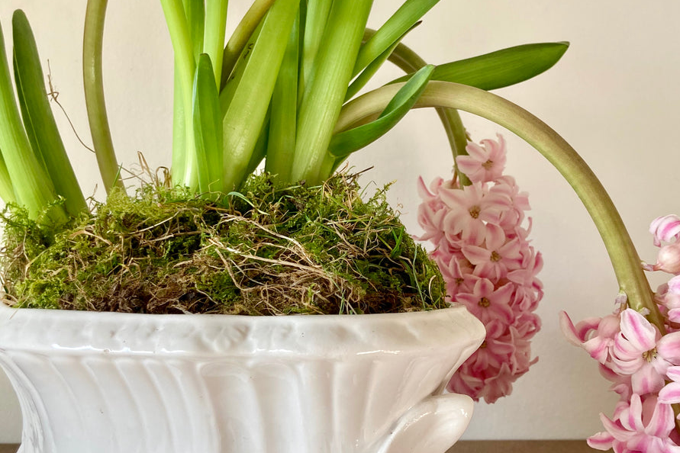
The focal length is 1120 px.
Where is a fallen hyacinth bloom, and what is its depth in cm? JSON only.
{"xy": [485, 266], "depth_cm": 44.1}
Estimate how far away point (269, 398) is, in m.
0.326
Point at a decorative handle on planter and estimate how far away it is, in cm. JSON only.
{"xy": [415, 451], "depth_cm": 34.2}
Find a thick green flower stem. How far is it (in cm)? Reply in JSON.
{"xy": [552, 155], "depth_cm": 37.2}
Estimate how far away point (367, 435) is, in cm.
33.4
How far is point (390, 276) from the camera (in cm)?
35.2
